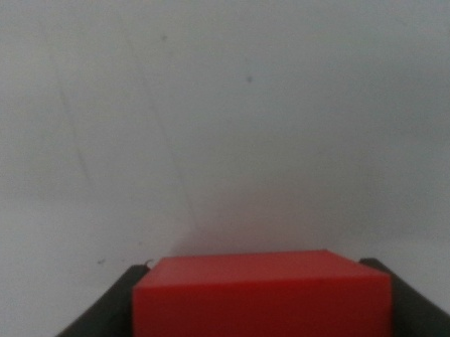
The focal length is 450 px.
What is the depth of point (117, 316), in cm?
9.0
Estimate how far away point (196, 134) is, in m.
0.14
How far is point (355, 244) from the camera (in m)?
0.14
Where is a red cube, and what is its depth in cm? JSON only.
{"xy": [294, 306], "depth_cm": 9.6}
